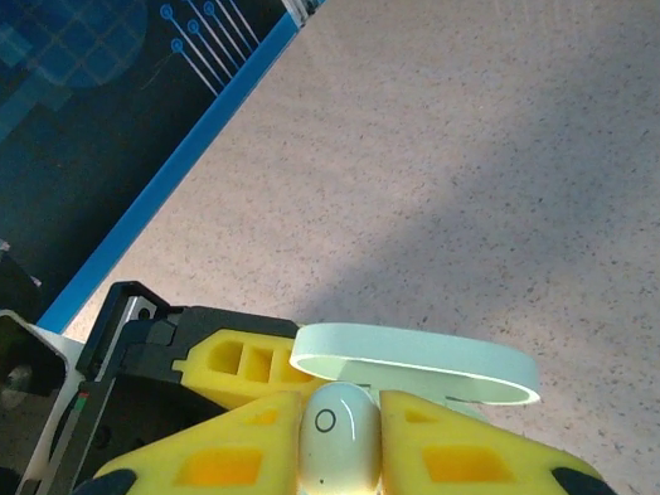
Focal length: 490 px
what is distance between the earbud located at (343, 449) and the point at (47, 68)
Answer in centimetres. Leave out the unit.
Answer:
62.5
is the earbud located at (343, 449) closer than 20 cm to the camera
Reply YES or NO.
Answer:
YES
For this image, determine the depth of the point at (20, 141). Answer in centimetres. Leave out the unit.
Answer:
56.7
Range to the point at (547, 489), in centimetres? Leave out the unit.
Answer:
5.9
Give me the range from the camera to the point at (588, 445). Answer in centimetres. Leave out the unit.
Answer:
31.6
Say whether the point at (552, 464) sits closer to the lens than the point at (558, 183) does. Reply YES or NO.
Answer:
YES
